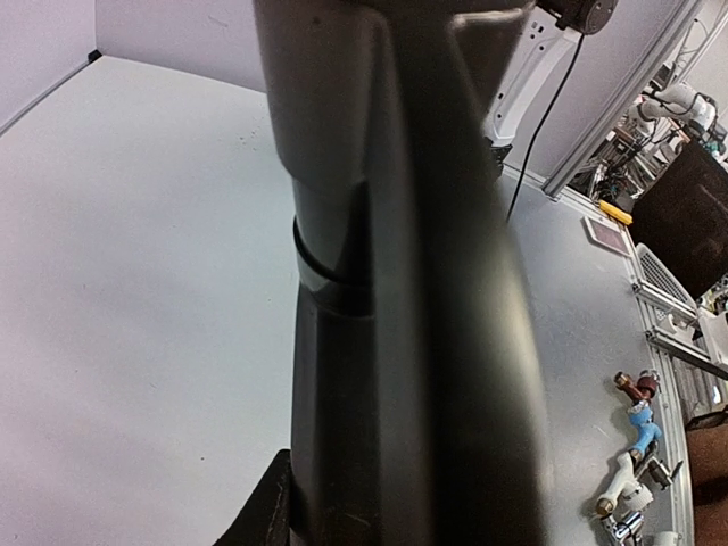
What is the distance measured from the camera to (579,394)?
47.5 cm

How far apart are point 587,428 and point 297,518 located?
1.748 feet

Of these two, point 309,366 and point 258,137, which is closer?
point 309,366

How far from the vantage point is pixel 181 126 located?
55.8 centimetres

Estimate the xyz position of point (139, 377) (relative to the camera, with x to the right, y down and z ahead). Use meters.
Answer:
(-0.213, 0.110, 0.334)

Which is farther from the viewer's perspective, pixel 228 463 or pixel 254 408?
pixel 254 408

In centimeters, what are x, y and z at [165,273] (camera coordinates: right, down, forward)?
(-21.6, 0.9, 40.9)

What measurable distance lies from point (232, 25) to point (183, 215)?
41.0 cm

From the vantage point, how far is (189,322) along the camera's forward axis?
1.265ft

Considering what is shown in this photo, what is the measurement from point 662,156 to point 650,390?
3175 mm

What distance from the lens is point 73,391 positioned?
0.299 metres

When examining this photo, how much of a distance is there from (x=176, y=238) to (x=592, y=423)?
0.614 m

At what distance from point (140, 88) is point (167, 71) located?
84 mm

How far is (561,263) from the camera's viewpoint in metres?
0.632

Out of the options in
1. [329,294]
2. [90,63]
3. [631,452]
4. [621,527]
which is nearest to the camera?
[329,294]

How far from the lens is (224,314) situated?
1.328ft

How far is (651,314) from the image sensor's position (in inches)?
25.51

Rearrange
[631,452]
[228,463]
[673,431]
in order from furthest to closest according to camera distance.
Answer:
[673,431] > [631,452] > [228,463]

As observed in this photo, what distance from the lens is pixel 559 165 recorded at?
28.37 inches

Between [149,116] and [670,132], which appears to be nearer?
[149,116]

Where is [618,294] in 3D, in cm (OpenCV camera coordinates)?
(52.3, 5.6, 64.5)

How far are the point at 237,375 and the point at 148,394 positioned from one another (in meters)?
0.093

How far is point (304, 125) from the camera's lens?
0.180ft
